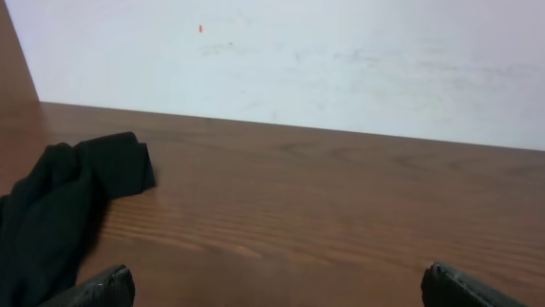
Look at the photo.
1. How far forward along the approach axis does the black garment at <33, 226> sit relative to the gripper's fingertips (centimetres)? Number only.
14.9
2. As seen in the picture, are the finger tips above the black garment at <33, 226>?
no
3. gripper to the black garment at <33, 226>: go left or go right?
left
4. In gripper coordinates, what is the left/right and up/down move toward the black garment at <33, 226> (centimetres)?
21.7 to the left / 9.1 down
